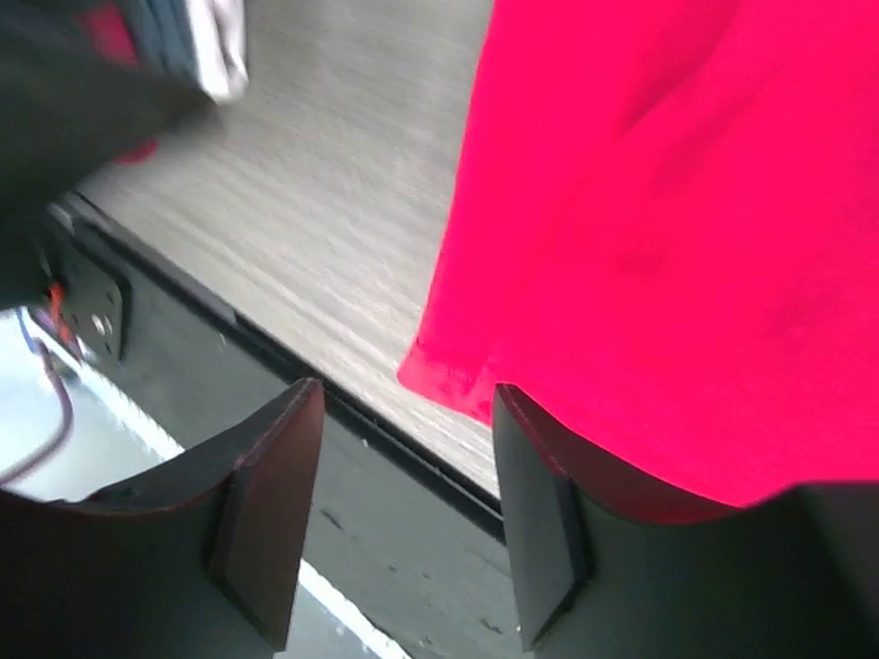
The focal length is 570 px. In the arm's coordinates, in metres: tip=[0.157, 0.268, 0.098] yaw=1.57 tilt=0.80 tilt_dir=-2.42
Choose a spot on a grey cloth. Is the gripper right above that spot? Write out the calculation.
Grey cloth: pixel (155, 0)
Spot straight below the gripper: (531, 318)
Gap right in the image ≈ -0.159 m
Gap up in the image ≈ 0.119 m
Image right, in the arm's axes = (cos(yaw), sin(yaw)) = (cos(1.57), sin(1.57)) = (0.001, 1.000)
Image up, in the arm's axes = (-sin(yaw), cos(yaw)) = (-1.000, 0.001)
Move = gap right · image right + gap up · image up = -0.159 · (0.001, 1.000) + 0.119 · (-1.000, 0.001) = (-0.119, -0.159) m
New position = tip + move = (0.157, 0.268) + (-0.119, -0.159) = (0.038, 0.109) m
Distance to move = √((-0.119)² + (-0.159)²) = 0.199 m
Lined up (within 0.02 m)? 0.199 ≥ 0.02, so no
